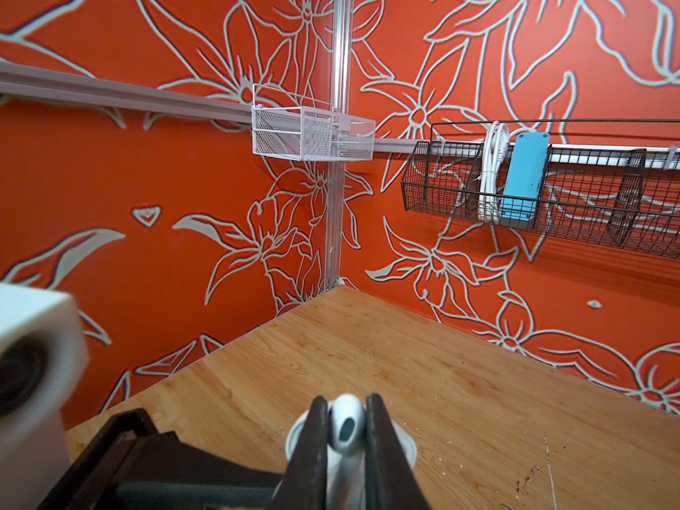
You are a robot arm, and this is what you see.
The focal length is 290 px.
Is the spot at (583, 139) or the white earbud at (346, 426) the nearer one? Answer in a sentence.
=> Weighing the spot at (583, 139) against the white earbud at (346, 426) for camera distance, the nearer is the white earbud at (346, 426).
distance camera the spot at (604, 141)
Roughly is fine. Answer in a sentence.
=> The camera sees the spot at (604, 141) at a depth of 473 mm.
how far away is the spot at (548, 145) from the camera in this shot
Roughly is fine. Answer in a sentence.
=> The spot at (548, 145) appears at a camera distance of 468 mm.
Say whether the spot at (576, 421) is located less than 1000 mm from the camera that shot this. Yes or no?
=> Yes.
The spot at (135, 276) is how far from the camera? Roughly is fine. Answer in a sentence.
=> Relative to the camera, the spot at (135, 276) sits at a depth of 487 mm.
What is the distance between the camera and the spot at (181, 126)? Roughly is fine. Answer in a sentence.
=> The distance between the lens and the spot at (181, 126) is 488 mm.
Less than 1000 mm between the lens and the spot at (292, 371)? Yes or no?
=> Yes.
